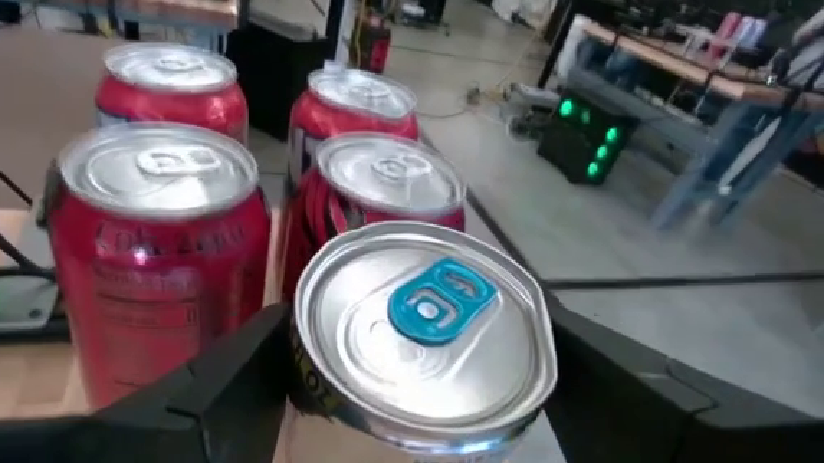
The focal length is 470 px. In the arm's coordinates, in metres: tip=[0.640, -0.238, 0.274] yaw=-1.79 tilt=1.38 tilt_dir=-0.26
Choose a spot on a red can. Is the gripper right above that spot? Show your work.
Red can: at (157, 210)
Where the gripper would land: (407, 332)
Gap right in the picture ≈ -0.066 m
Gap up in the picture ≈ 0.024 m
Picture right, in the arm's axes = (cos(yaw), sin(yaw)) = (cos(-1.79), sin(-1.79)) = (-0.217, -0.976)
Picture up, in the arm's axes = (-sin(yaw), cos(yaw)) = (0.976, -0.217)
Move = gap right × picture right + gap up × picture up = -0.066 × (-0.217, -0.976) + 0.024 × (0.976, -0.217) = (0.038, 0.059) m
Target = tip + move = (0.640, -0.238) + (0.038, 0.059) = (0.678, -0.179) m
Length of the move = √(0.038² + 0.059²) = 0.070 m
Lined up (within 0.02 m)? 0.070 ≥ 0.02, so no
